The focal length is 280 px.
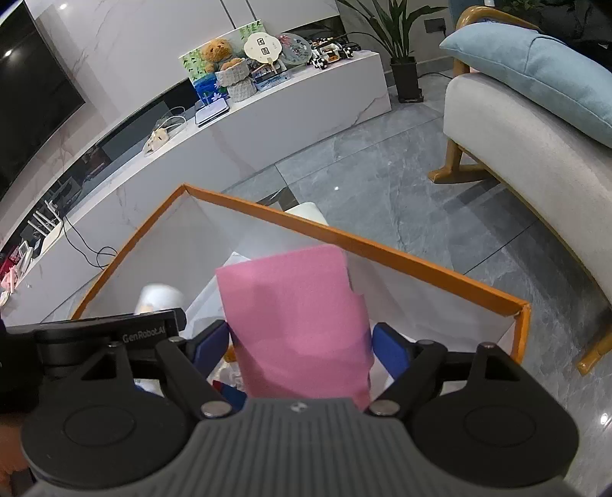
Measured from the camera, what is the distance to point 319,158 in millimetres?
1134

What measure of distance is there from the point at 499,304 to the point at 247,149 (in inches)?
45.87

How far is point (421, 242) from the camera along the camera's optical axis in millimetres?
753

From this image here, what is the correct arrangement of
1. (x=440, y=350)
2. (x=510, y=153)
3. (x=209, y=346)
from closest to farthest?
(x=440, y=350)
(x=209, y=346)
(x=510, y=153)

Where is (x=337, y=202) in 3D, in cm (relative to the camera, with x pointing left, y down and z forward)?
(-11.9, -18.5, 94.9)

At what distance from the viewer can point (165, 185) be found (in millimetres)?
1093

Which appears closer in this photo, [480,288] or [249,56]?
[480,288]

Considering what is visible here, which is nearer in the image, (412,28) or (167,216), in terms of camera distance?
(167,216)

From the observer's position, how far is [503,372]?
0.067 metres

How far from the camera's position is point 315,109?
1100mm

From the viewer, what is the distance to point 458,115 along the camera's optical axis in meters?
0.504

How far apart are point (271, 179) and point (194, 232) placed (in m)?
0.917

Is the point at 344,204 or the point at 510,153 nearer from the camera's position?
the point at 510,153

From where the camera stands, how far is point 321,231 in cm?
17.1

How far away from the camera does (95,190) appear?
1.138 m

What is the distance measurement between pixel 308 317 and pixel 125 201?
1.236 metres

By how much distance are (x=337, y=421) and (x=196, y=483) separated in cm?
3.1

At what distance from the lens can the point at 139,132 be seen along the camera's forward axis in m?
1.151

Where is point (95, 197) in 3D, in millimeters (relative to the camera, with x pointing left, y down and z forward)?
(966, -283, 1071)

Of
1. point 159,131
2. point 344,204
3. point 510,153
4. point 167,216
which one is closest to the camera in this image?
point 167,216

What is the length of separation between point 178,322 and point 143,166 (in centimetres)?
112.5

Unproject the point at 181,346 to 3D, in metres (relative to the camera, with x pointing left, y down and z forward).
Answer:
(0.044, 0.032, 0.094)

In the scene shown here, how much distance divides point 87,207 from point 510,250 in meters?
1.631
